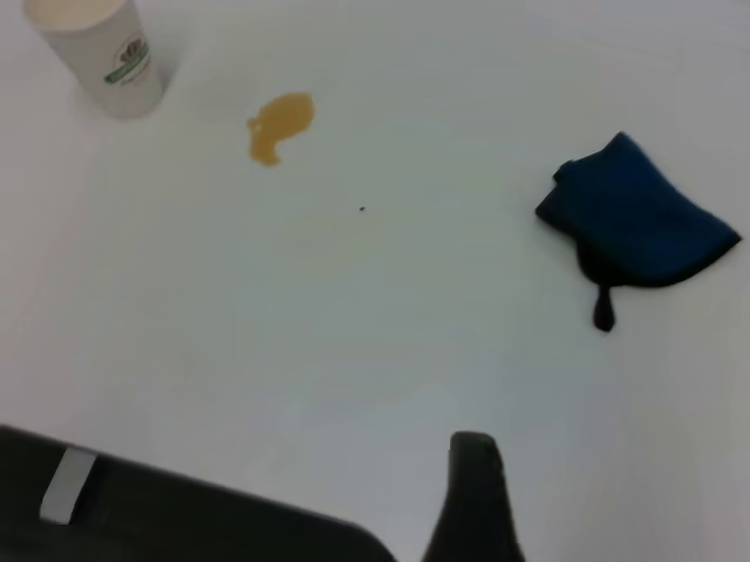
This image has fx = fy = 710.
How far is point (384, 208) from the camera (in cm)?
58.1
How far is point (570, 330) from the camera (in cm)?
51.6
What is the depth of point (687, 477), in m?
0.46
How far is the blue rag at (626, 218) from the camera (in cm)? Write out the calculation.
Physical span ≈ 12.2 cm
Edge pixels: (586, 157), (669, 284)
Span in the image = √((669 - 586)² + (284 - 157)²) = 152 px
Distance = focal length · physical span / span in the image = 710 · 12.2 / 152 = 57.0 cm
